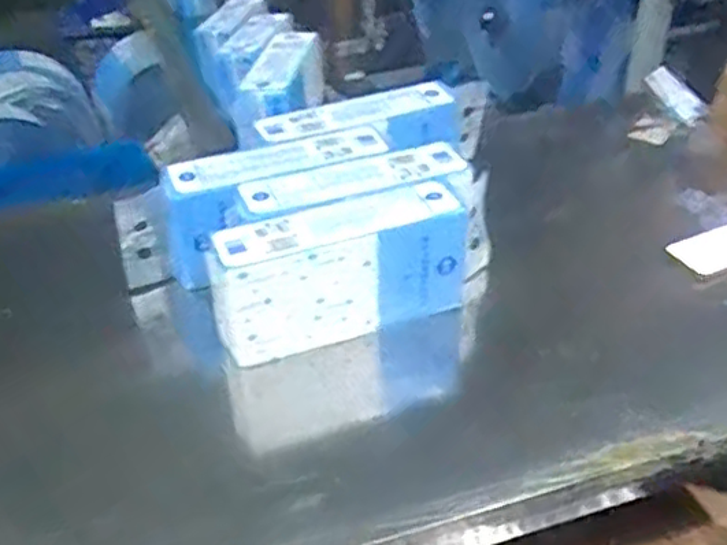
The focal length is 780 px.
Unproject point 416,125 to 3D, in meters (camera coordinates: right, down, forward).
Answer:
(0.079, -0.219, 1.157)

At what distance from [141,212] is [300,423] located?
346mm

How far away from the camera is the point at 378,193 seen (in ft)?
3.221

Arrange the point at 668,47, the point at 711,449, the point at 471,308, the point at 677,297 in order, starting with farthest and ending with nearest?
the point at 668,47 > the point at 677,297 > the point at 471,308 > the point at 711,449

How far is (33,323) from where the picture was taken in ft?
4.844

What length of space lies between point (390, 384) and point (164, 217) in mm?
375

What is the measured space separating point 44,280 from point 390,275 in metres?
0.790

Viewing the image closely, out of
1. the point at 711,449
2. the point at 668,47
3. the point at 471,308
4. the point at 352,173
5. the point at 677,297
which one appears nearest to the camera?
the point at 711,449

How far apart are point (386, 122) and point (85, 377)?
86.3 cm

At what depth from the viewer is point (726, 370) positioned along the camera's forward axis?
1221 millimetres

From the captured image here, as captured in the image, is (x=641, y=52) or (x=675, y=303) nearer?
(x=675, y=303)

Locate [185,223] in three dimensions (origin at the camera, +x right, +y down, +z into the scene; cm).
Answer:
(-23.7, -6.5, 102.5)

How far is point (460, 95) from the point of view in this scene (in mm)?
1242

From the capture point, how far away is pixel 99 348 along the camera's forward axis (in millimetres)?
1571

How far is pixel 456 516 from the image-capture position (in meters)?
0.800

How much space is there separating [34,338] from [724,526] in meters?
1.370

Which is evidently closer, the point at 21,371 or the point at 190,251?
the point at 190,251

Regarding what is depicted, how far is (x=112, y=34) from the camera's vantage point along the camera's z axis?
8.806 ft

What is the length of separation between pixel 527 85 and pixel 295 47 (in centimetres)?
116.0

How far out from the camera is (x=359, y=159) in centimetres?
106.2

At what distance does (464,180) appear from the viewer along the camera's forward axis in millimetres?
1024

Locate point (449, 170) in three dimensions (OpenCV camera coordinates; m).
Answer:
(0.115, -0.136, 1.039)

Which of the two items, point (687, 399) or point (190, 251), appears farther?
point (687, 399)
